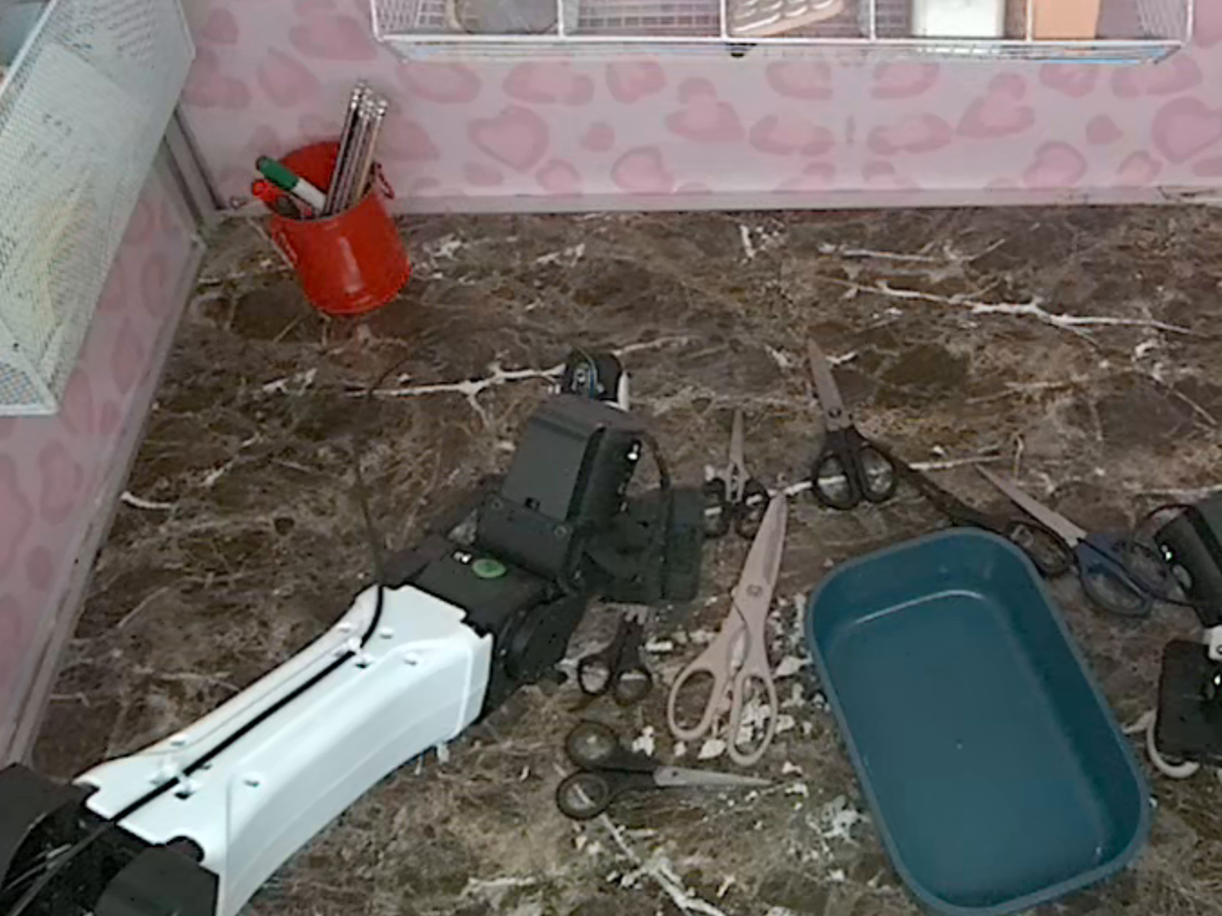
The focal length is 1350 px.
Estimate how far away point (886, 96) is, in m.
1.188
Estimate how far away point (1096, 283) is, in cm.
117.4
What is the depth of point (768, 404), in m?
1.096
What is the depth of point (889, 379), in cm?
111.0
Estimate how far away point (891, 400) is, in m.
1.098
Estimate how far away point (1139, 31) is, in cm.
99.5
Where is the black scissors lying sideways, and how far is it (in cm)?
(585, 790), 89.1 cm
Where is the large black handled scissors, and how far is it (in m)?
(851, 469), 1.047 m
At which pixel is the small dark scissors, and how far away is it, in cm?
(734, 498), 103.6 cm
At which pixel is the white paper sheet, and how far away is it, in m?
(73, 156), 0.887 m
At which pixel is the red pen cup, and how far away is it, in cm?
(352, 256), 113.4 cm
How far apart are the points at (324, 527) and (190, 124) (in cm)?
41.6
